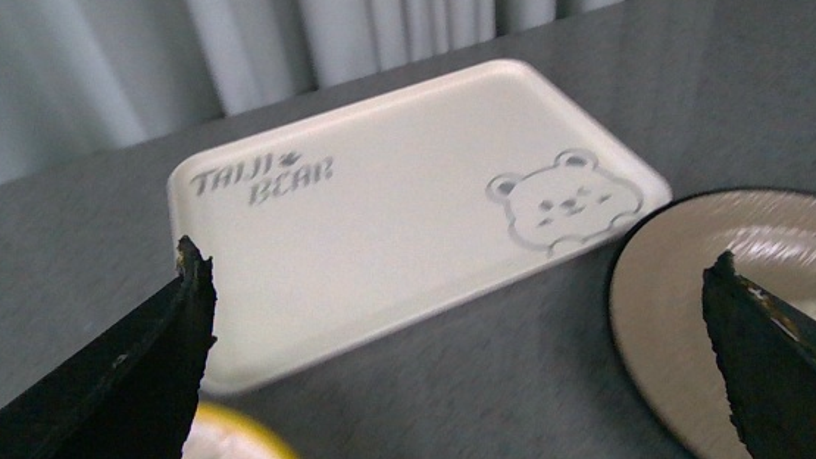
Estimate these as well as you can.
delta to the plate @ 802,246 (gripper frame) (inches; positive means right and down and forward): (10, 6, 9)
